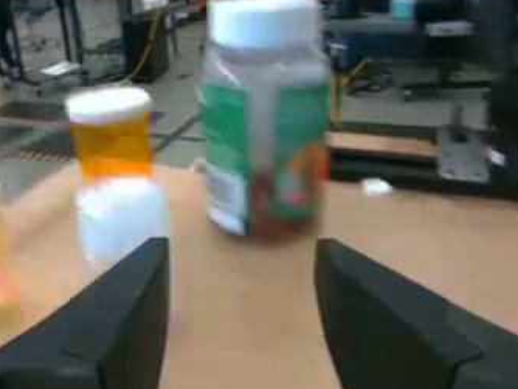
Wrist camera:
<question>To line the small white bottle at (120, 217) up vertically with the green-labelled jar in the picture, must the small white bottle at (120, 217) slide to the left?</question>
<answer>no</answer>
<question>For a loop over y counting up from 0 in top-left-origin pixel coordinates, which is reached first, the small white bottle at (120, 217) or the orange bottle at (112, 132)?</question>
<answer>the orange bottle</answer>
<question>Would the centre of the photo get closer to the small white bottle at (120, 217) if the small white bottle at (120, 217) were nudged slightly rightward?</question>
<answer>yes</answer>
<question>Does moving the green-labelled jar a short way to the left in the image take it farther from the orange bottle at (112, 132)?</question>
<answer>no</answer>
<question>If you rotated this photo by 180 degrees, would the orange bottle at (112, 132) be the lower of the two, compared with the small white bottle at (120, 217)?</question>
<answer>yes</answer>
